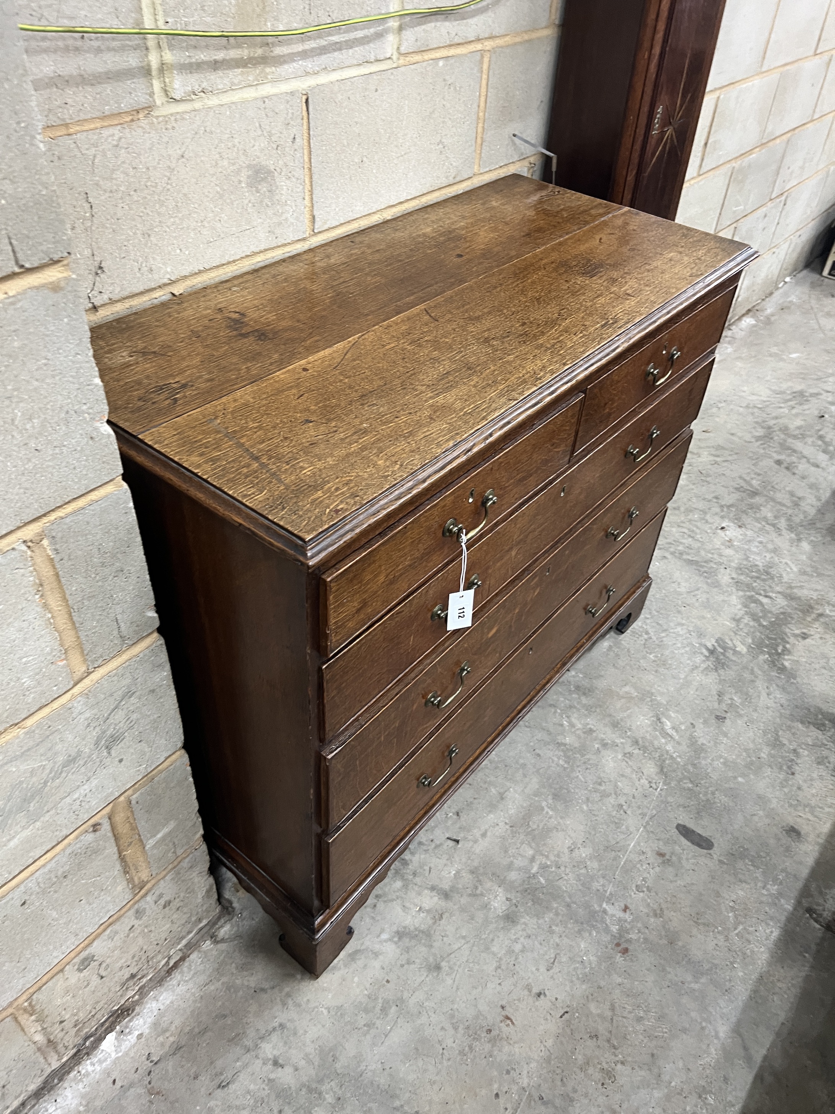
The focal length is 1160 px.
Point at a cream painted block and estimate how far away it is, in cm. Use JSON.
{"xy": [182, 193], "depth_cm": 171.3}
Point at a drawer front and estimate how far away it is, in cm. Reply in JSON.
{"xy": [493, 637], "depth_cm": 188.4}
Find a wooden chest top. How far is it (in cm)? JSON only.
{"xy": [395, 346], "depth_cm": 165.9}
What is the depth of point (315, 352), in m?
1.642
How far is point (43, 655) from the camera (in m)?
1.439
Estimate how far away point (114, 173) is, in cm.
161.8
